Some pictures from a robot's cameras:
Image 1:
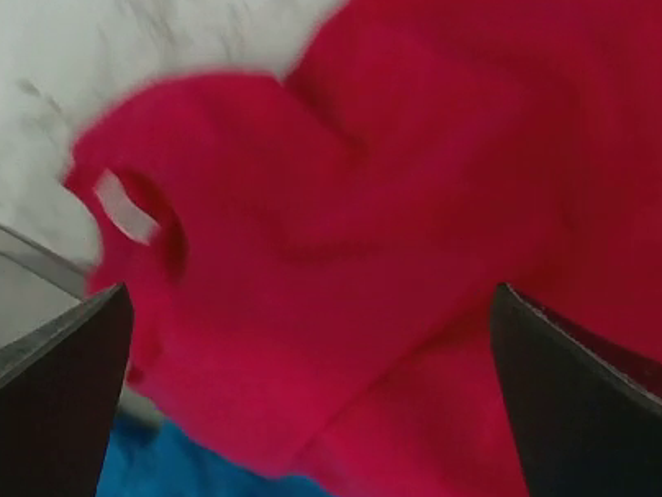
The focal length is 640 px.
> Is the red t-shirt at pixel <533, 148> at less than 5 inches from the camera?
no
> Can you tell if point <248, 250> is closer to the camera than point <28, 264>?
yes
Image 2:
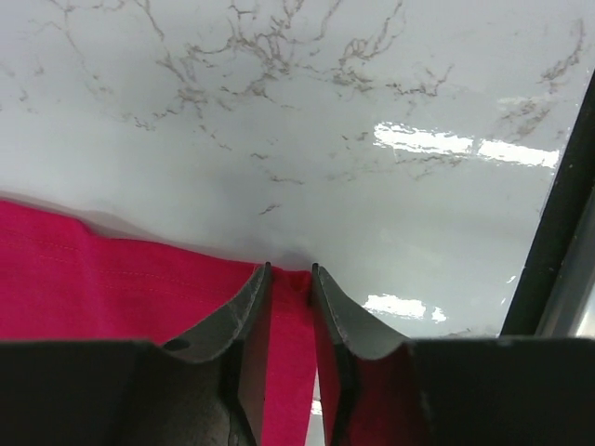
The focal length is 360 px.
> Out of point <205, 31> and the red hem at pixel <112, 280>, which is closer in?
point <205, 31>
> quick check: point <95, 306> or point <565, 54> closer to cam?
point <565, 54>
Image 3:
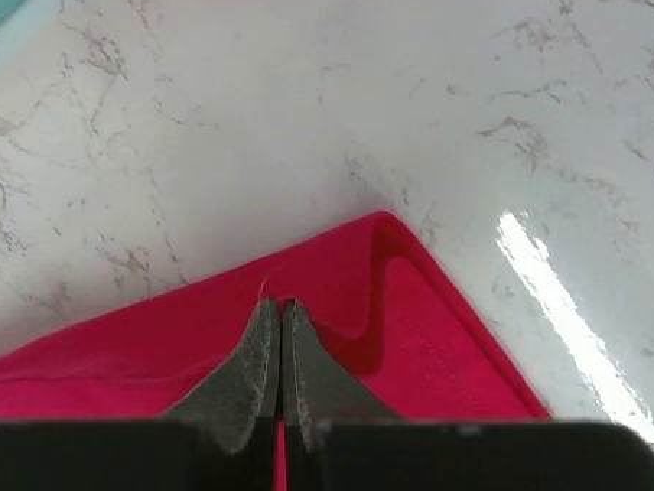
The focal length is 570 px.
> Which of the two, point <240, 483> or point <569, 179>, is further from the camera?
point <569, 179>
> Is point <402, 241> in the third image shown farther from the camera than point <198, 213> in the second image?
yes
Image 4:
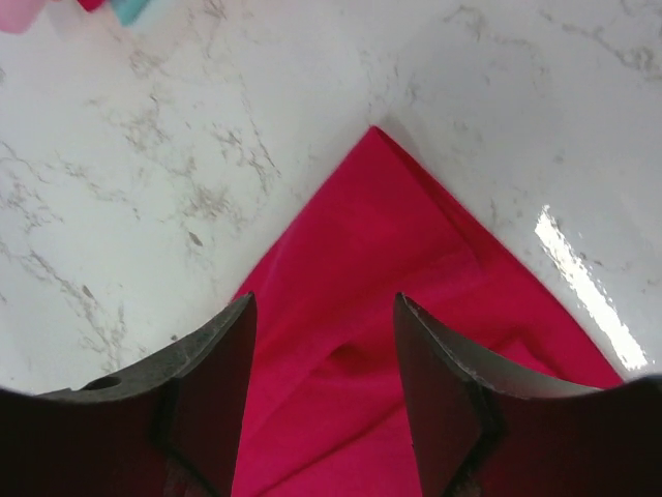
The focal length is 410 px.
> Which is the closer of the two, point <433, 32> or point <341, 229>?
point <433, 32>
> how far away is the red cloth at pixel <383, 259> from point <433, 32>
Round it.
5 inches
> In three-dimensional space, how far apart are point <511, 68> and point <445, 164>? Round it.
2 inches
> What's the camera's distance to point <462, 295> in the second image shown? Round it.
6 inches
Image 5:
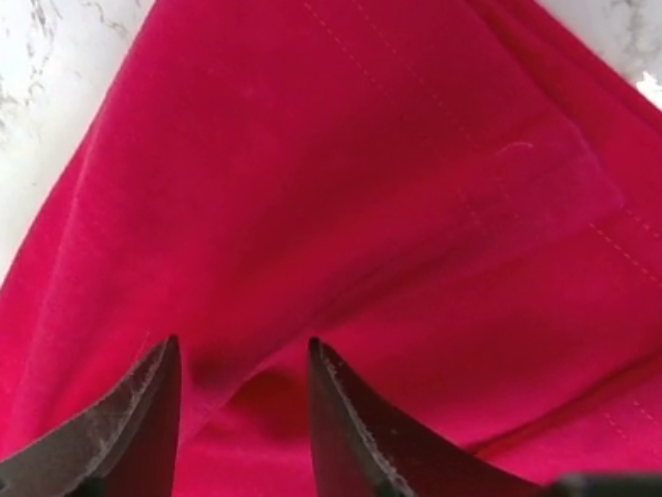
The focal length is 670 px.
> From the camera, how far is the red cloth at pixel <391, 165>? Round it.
6 inches
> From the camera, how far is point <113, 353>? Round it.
7 inches
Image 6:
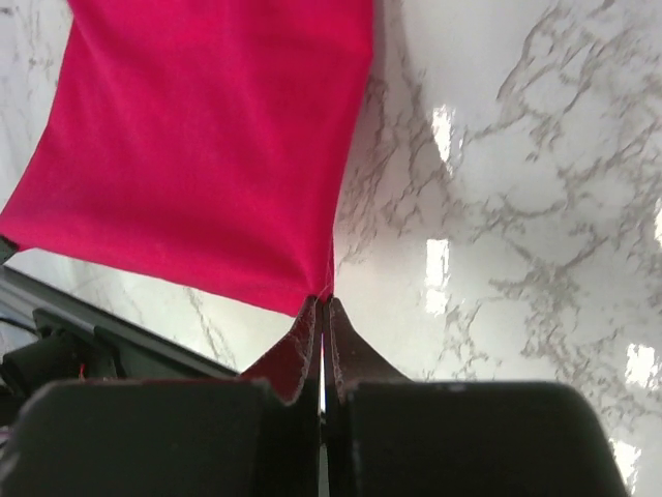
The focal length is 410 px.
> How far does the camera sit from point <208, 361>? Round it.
13 inches
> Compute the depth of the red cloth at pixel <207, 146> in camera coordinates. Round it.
8 inches
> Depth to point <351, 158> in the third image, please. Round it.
8 inches
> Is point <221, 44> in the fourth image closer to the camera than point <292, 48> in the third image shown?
no
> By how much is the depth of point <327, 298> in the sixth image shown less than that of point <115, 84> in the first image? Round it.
9 inches
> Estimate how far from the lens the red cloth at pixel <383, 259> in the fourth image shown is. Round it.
9 inches
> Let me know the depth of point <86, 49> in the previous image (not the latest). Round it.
6 inches
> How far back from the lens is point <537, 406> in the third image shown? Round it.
7 inches
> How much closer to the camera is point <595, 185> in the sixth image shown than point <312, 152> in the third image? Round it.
2 inches
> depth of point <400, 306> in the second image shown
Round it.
6 inches
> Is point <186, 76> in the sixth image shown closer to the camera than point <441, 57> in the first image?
yes
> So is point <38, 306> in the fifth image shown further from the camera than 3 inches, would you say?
yes
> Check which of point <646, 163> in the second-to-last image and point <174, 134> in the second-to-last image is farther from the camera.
point <174, 134> in the second-to-last image
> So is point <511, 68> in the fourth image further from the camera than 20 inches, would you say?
no
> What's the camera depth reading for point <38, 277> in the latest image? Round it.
20 inches
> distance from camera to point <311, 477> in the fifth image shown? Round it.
7 inches
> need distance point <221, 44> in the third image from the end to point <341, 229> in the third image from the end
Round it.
5 inches
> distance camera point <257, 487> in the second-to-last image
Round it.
7 inches
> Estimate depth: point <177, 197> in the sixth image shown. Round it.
8 inches
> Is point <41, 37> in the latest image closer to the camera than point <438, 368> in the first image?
no
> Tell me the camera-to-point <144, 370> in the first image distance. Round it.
11 inches
